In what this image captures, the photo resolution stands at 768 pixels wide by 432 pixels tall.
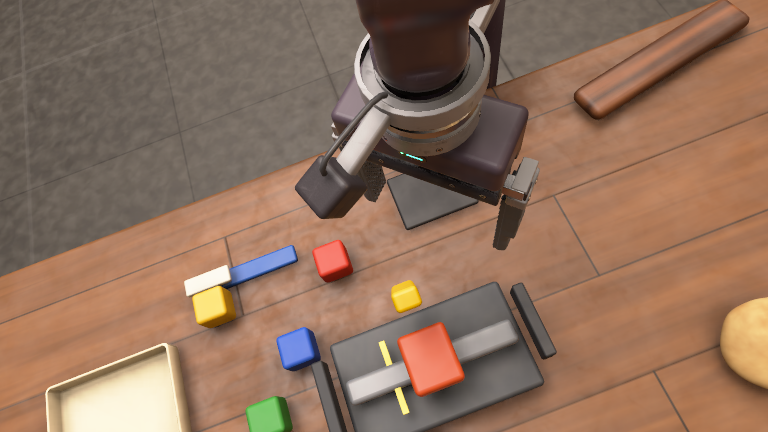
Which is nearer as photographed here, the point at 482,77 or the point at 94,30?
the point at 482,77

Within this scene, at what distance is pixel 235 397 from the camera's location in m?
0.663

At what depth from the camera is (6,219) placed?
1796 millimetres

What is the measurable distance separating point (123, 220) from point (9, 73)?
992mm

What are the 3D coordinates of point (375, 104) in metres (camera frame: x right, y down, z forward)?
(-0.004, -0.054, 0.236)

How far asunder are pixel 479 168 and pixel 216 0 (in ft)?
7.074

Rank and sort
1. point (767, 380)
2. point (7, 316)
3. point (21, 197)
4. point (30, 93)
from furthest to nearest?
point (30, 93)
point (21, 197)
point (7, 316)
point (767, 380)

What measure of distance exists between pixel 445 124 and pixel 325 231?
0.512 metres

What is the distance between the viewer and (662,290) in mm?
639

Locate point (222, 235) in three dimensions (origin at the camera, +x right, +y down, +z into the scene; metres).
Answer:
(-0.251, 0.030, 0.761)

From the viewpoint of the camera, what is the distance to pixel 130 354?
70.7 centimetres

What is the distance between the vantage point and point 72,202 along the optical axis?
1.784 metres

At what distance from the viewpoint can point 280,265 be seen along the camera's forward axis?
0.718 m

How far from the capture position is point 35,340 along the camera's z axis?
737 millimetres

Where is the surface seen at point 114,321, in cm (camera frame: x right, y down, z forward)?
(-40.1, 15.7, 73.1)

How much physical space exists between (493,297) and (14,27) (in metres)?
2.564

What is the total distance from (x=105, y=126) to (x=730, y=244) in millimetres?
2020

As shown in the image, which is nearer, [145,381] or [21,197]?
[145,381]

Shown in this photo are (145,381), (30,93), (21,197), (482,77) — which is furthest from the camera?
(30,93)

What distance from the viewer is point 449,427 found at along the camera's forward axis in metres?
0.612

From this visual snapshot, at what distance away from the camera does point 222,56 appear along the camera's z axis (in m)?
1.956

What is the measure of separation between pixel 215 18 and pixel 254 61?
0.316 metres

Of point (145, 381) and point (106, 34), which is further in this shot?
point (106, 34)
